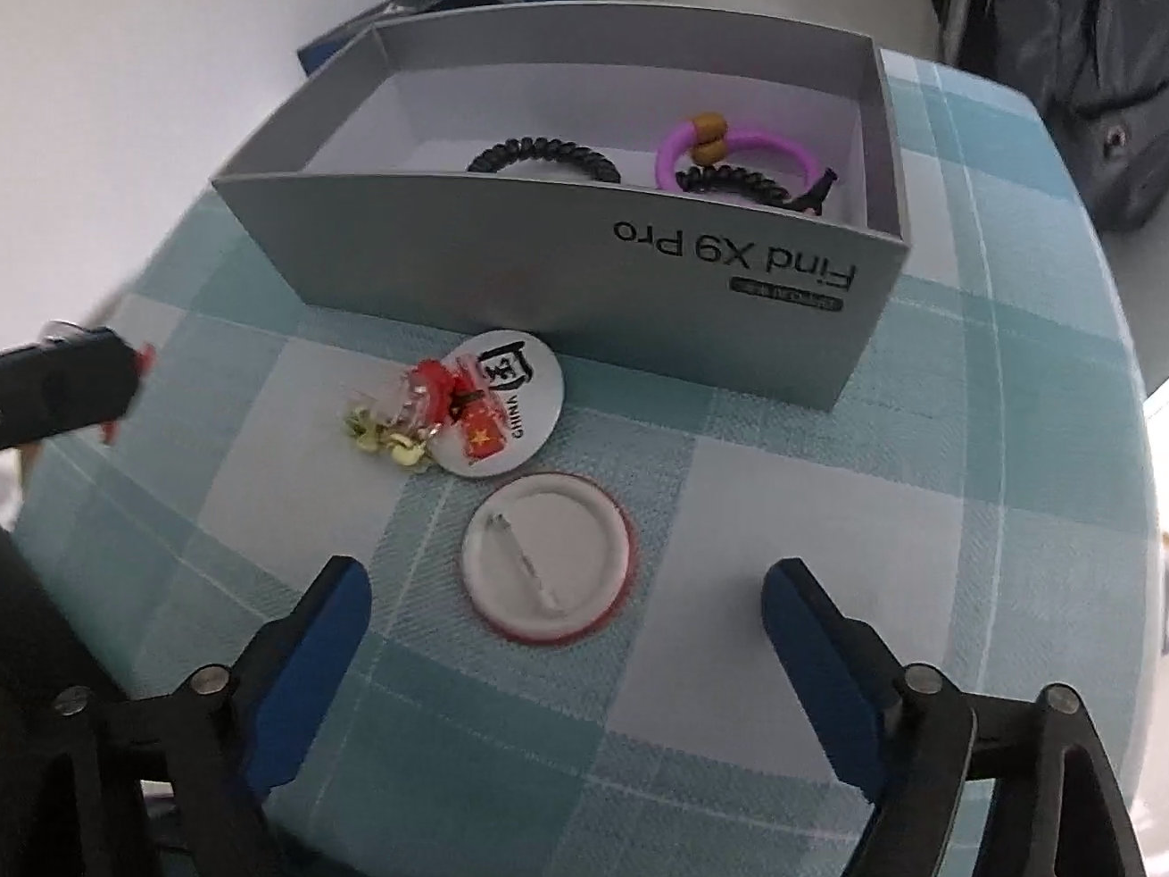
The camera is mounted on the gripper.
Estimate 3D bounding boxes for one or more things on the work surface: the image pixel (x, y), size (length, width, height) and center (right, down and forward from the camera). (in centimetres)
1. grey cardboard box: [357, 189], [18.6, 10.6, 6.2], [-1.0, -8.4, 14.7] cm

